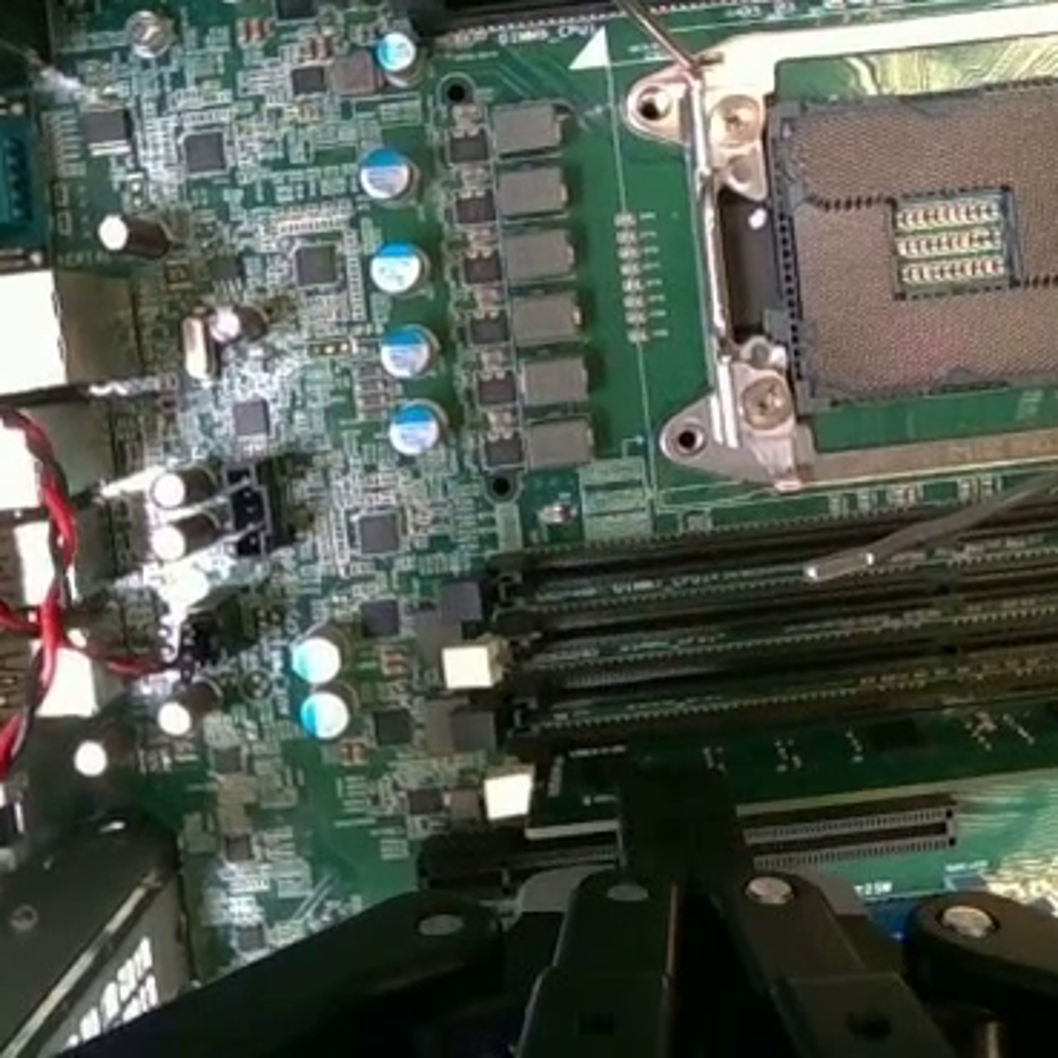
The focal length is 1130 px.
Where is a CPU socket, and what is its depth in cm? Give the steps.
Pixel: (996, 210)
Opposite edges: (937, 19), (987, 466)
Size in the image = √((987 - 937)² + (466 - 19)²) = 450 px
Real size ≈ 7.6 cm
Depth = focal length · real size / size in the image = 1130 · 7.6 / 450 = 19.1 cm
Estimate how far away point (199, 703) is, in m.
0.186
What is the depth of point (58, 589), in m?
0.173
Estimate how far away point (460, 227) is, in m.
0.190
